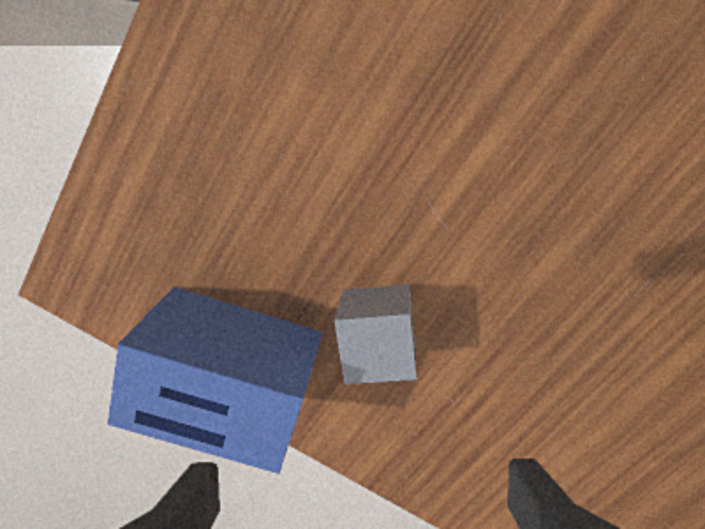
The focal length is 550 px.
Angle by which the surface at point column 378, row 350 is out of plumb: 90°
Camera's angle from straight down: 22°
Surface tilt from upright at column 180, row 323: 0°
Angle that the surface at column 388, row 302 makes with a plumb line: 0°
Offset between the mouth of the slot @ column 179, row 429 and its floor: 0.01 meters
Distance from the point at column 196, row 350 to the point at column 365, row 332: 0.09 meters
